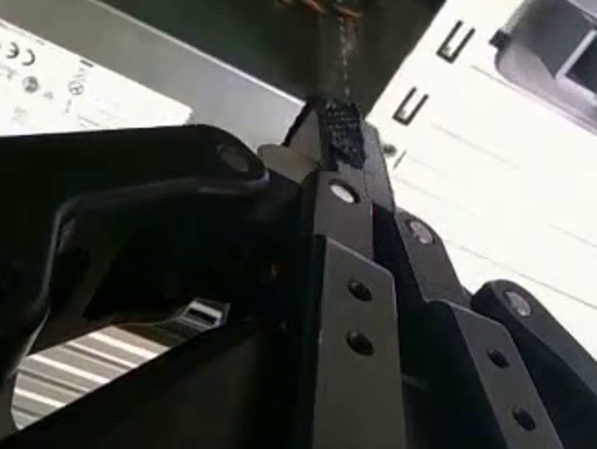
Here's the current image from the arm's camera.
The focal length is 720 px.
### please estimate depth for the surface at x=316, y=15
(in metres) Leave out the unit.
0.280

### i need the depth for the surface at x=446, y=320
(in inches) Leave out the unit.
3.8

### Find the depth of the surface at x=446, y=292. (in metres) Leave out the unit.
0.109

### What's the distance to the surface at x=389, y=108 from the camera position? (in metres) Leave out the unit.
0.200

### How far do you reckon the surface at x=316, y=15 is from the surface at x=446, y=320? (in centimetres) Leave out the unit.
20.7

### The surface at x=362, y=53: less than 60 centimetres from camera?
Yes

